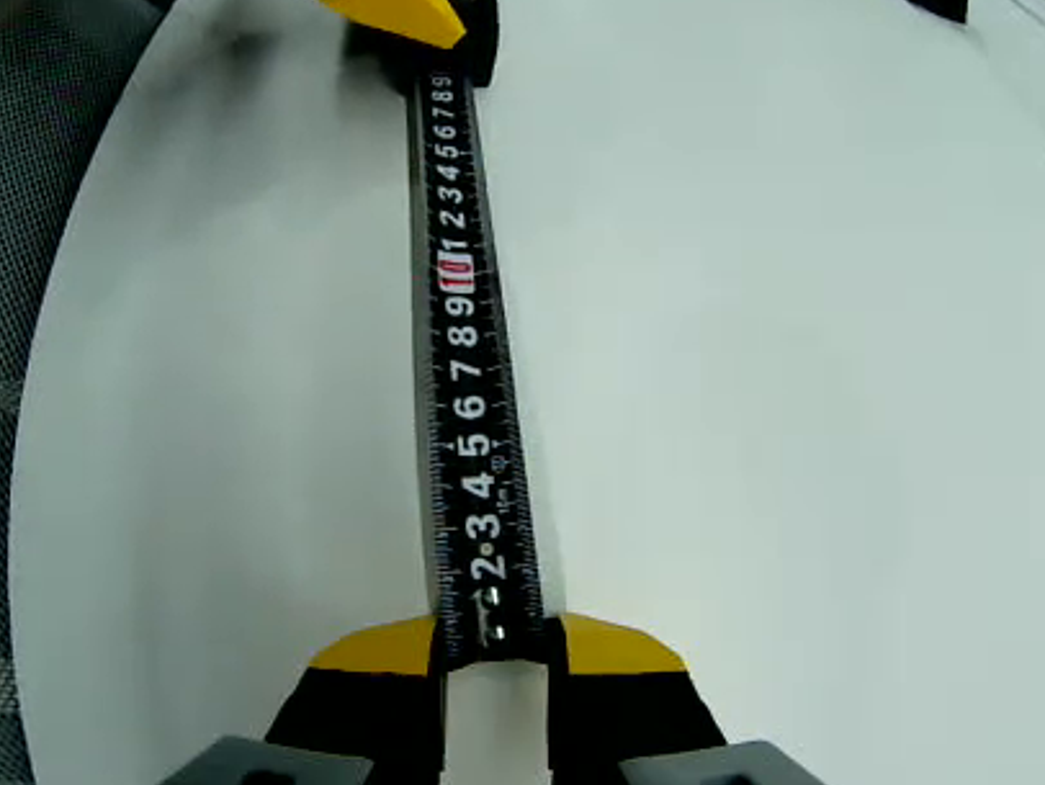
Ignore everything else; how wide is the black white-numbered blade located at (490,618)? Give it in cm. 2.2
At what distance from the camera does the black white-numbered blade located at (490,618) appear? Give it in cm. 10.5
